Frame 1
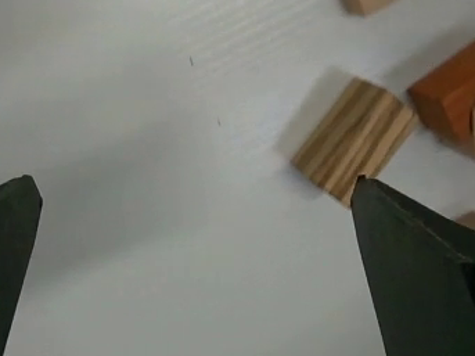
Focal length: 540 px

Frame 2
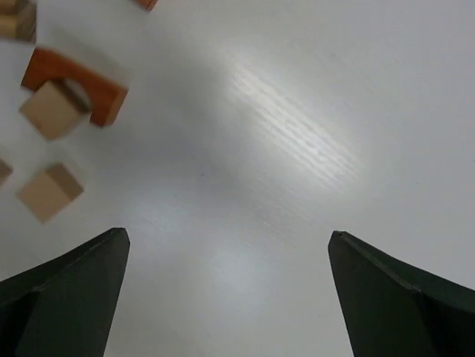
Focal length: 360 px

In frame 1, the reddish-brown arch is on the right.
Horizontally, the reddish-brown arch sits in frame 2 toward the left.
